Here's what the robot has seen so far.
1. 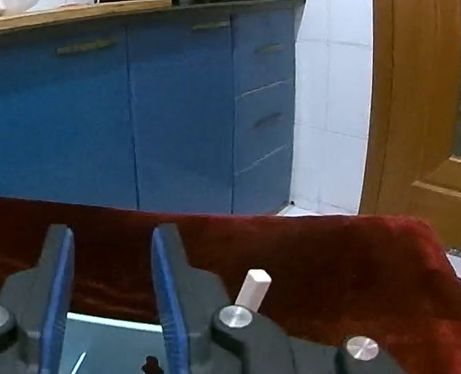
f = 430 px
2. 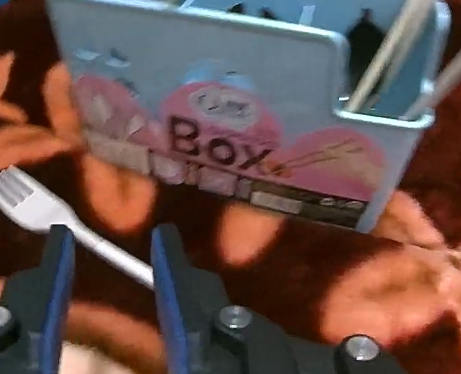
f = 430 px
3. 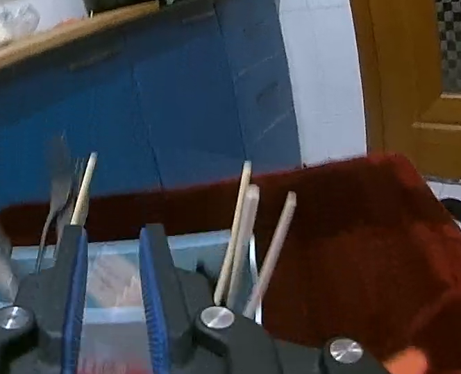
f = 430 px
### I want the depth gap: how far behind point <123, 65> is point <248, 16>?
394 mm.

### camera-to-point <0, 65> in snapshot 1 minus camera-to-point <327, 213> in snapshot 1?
-1008 mm.

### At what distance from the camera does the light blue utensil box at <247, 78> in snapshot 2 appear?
171 mm.

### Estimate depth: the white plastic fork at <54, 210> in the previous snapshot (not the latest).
218 mm.

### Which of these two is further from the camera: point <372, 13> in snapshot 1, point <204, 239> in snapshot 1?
Point <372, 13> in snapshot 1.

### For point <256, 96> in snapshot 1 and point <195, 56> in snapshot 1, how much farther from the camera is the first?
276 mm.

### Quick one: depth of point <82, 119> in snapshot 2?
229 mm.

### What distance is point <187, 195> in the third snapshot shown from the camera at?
539 mm.

